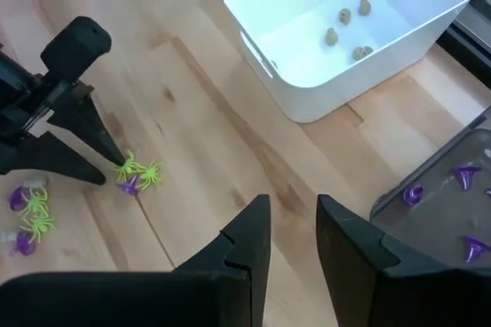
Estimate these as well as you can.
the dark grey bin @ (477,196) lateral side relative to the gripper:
Right.
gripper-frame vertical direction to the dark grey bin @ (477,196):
Down.
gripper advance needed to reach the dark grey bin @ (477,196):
0.140 m.
